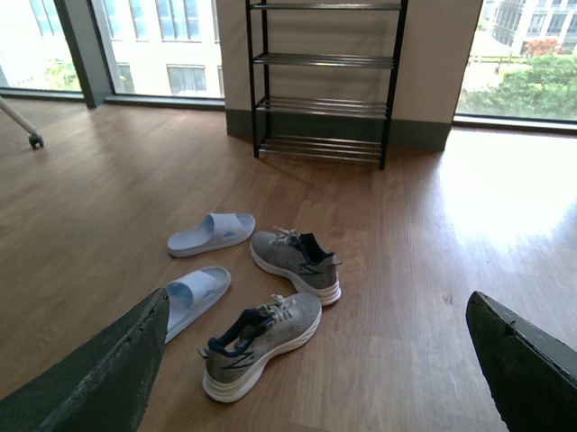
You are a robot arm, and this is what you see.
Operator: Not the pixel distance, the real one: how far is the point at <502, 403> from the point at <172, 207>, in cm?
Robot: 111.7 centimeters
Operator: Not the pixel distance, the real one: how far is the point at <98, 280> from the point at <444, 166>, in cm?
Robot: 124.3 centimeters
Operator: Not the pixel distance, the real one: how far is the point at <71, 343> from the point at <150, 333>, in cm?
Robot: 74.9 centimeters
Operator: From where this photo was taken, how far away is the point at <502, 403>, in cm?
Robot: 8.6 centimeters
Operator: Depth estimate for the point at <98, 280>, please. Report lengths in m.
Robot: 0.838 meters
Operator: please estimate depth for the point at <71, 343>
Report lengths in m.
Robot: 0.691 meters
